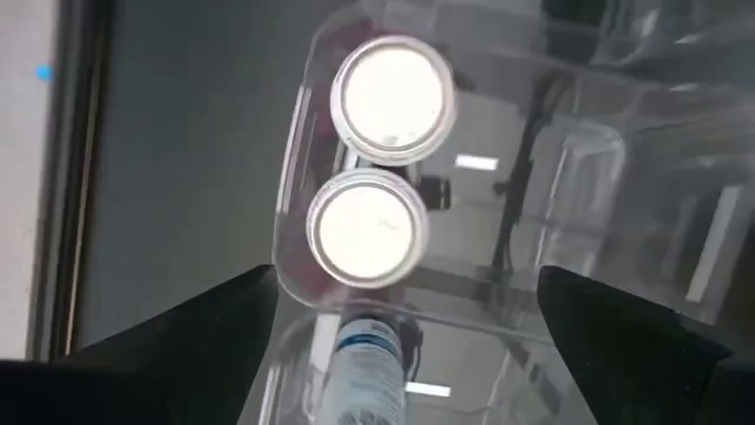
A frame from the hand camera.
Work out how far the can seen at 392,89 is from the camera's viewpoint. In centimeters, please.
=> 18.2cm
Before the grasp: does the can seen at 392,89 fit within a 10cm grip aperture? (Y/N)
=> Y
